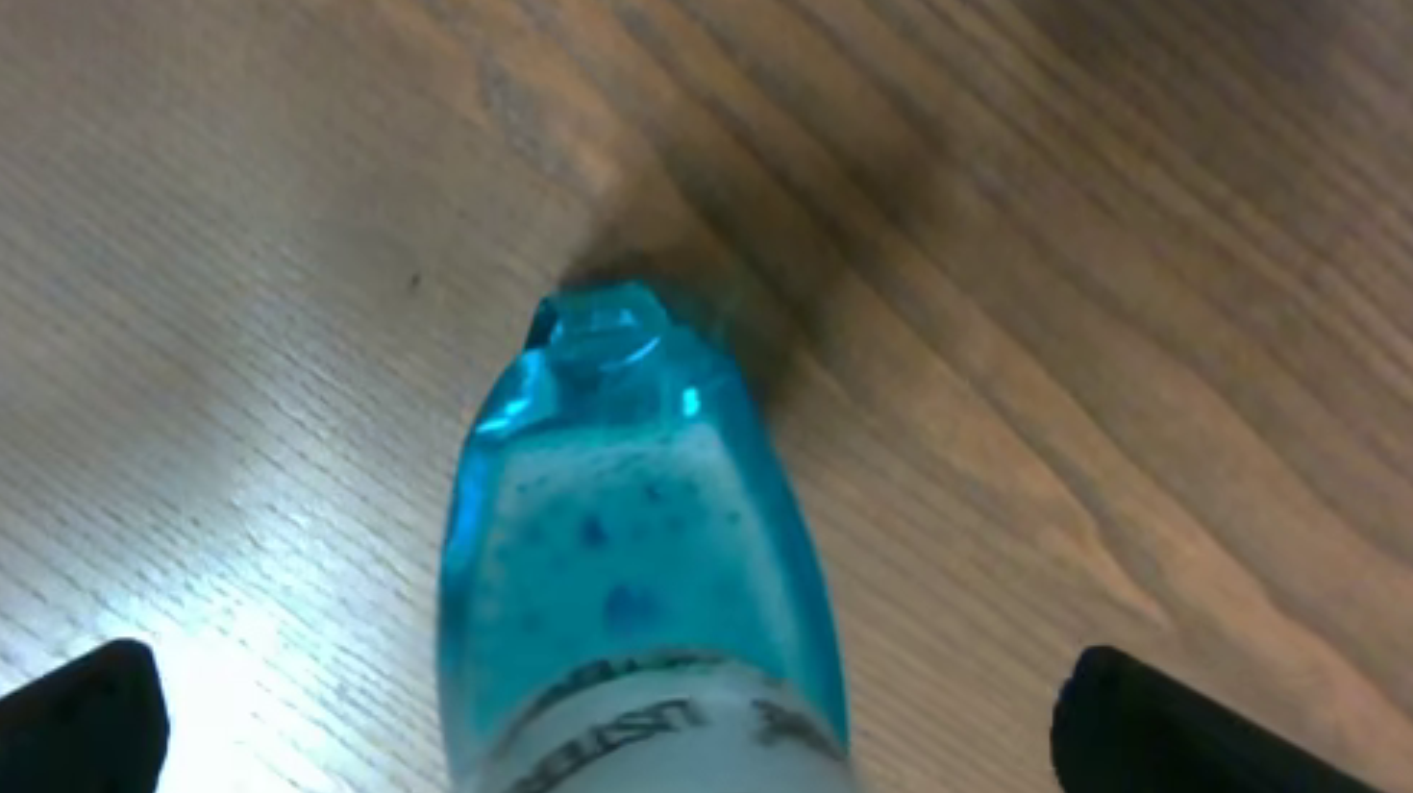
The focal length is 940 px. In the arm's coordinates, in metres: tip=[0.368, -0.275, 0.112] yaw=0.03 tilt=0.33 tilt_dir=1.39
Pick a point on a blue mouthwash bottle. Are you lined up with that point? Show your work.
Blue mouthwash bottle: at (641, 566)
Spot straight below the gripper: (575, 547)
Error right in the image ≈ 0.010 m
Error up in the image ≈ -0.001 m
Image right, in the arm's axes = (cos(yaw), sin(yaw)) = (cos(0.03), sin(0.03)) = (1.000, 0.030)
Image up, in the arm's axes = (-sin(yaw), cos(yaw)) = (-0.030, 1.000)
Move = error right × image right + error up × image up = 0.010 × (1.000, 0.030) + (-0.001) × (-0.030, 1.000) = (0.010, -0.001) m
New position = tip + move = (0.368, -0.275) + (0.010, -0.001) = (0.378, -0.276) m
Distance to move = √(0.010² + (-0.001)²) = 0.010 m
Lined up (within 0.02 m)? 0.010 < 0.02, so yes
